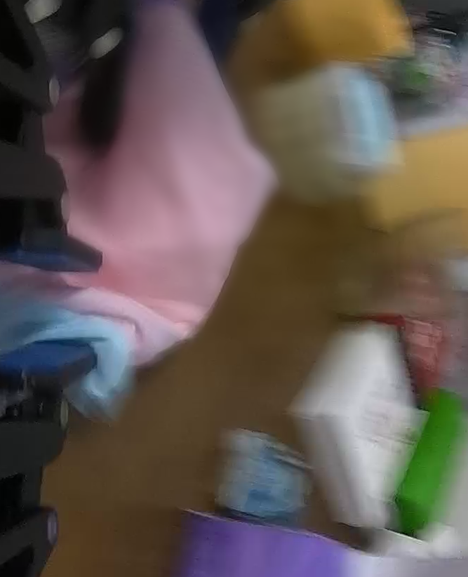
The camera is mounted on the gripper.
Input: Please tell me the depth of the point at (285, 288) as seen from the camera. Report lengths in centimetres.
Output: 42.6
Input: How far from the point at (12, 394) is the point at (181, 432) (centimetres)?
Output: 23.4
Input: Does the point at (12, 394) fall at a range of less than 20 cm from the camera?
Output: Yep
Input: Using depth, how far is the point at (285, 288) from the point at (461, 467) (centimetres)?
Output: 31.7
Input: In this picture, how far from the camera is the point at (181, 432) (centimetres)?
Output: 31.5
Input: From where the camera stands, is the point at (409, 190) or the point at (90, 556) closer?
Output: point at (90, 556)
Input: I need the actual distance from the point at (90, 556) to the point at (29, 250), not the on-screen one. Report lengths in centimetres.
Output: 22.3
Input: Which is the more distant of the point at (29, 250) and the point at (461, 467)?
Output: point at (461, 467)
